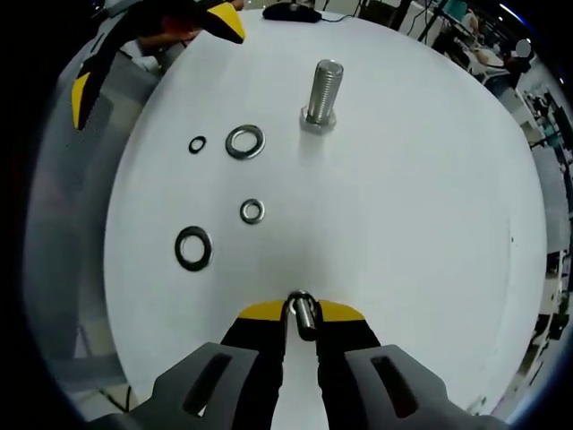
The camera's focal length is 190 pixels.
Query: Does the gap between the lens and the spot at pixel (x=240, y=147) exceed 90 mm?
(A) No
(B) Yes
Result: B
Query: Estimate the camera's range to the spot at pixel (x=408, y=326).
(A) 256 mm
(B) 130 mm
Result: B
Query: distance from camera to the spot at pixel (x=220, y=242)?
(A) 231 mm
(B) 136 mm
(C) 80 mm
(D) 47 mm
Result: B
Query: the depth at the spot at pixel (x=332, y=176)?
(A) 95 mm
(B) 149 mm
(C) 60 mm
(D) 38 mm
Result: B
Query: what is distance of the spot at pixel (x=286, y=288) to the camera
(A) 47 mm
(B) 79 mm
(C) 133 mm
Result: C
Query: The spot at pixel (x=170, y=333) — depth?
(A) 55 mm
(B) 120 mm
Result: B
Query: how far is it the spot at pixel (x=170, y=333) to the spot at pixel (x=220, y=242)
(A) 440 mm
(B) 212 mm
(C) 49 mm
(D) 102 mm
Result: D
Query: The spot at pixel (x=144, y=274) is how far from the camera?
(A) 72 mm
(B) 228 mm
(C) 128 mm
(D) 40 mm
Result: C
